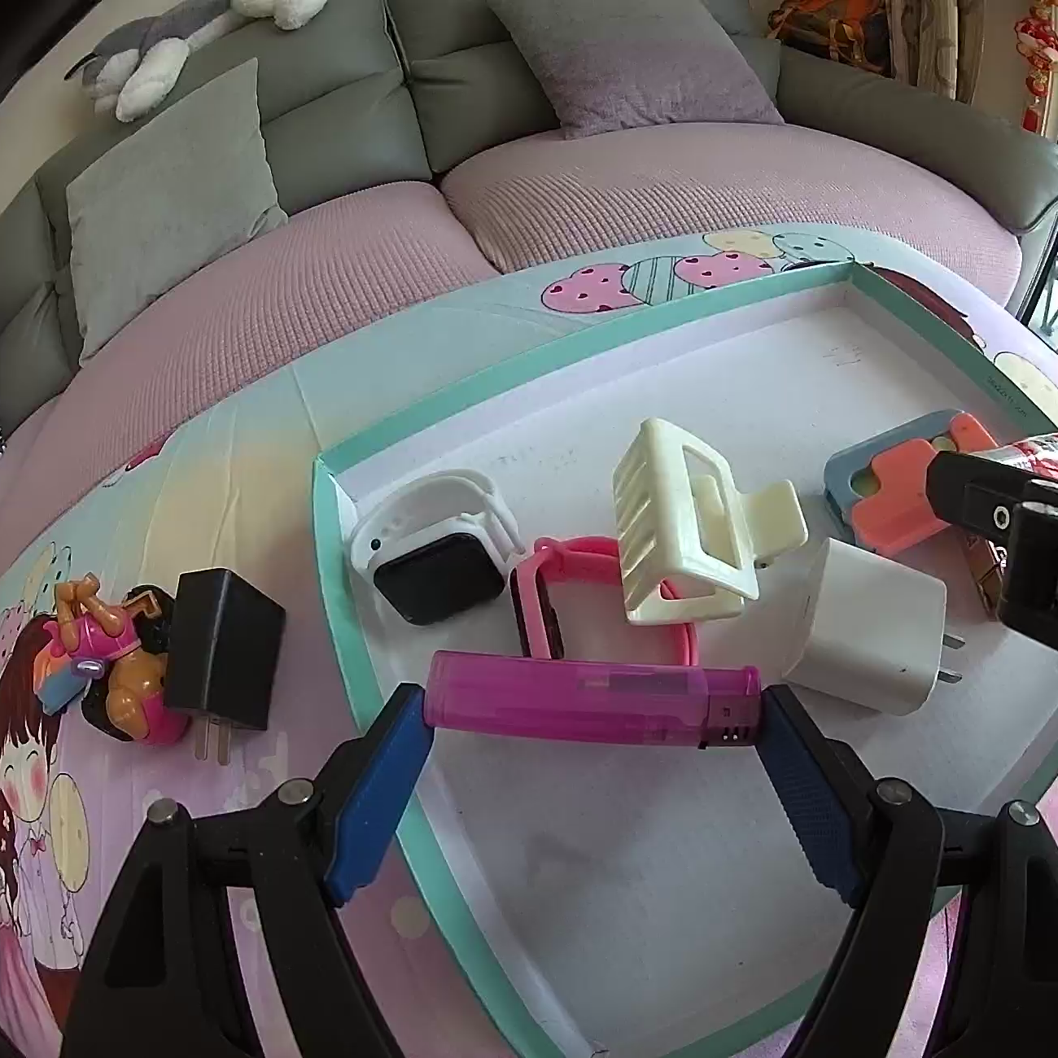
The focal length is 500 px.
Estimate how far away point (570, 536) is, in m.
0.17
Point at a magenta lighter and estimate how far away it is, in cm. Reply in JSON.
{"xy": [612, 703], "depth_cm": 10.9}
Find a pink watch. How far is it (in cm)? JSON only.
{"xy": [589, 560], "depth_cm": 15.1}
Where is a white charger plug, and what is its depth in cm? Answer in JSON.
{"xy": [874, 637], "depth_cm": 11.8}
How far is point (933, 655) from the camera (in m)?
0.11
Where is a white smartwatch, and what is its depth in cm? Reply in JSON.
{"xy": [435, 548], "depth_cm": 13.8}
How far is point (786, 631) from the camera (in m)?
0.15
